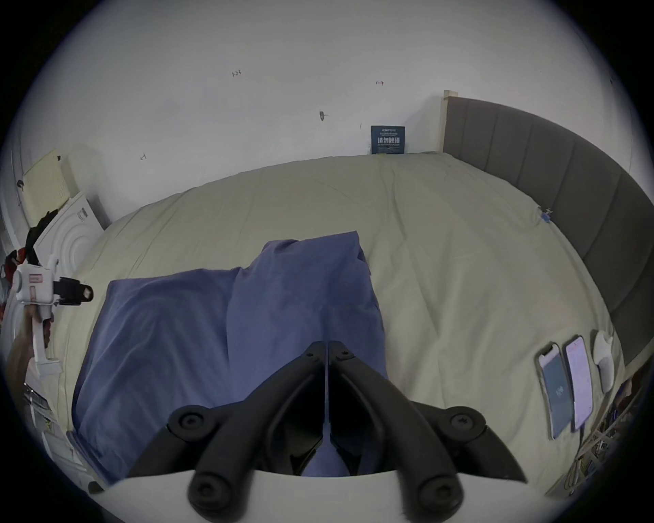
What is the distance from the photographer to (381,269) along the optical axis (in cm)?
27.3

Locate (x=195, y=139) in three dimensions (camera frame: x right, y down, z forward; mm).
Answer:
(-627, -582, 658)

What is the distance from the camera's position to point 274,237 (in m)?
0.352

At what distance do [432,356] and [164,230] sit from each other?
69.8cm

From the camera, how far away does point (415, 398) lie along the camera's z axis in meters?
0.152

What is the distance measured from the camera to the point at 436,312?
21.6cm

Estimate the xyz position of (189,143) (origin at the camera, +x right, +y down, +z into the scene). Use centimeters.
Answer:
(-66.5, -57.3, 66.1)

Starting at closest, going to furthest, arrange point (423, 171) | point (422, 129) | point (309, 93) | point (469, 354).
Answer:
point (469, 354), point (423, 171), point (309, 93), point (422, 129)

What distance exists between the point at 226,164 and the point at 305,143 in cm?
39.1

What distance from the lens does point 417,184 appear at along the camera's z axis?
1.520 feet

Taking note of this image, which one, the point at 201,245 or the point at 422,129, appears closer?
the point at 201,245

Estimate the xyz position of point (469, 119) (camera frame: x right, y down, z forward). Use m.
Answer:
(0.565, -0.564, 0.487)

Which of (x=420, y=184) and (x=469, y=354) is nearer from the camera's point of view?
(x=469, y=354)

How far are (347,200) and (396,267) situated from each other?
218mm

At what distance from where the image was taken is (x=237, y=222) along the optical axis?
41.1cm

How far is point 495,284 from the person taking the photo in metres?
0.225

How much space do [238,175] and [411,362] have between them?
849mm

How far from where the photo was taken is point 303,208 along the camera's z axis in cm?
41.7

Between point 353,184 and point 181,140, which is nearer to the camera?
point 353,184

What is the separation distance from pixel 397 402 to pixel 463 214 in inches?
17.06

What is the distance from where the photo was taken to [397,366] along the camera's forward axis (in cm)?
17.9

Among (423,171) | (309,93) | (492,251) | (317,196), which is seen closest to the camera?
(492,251)

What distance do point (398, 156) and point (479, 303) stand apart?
74.1 centimetres
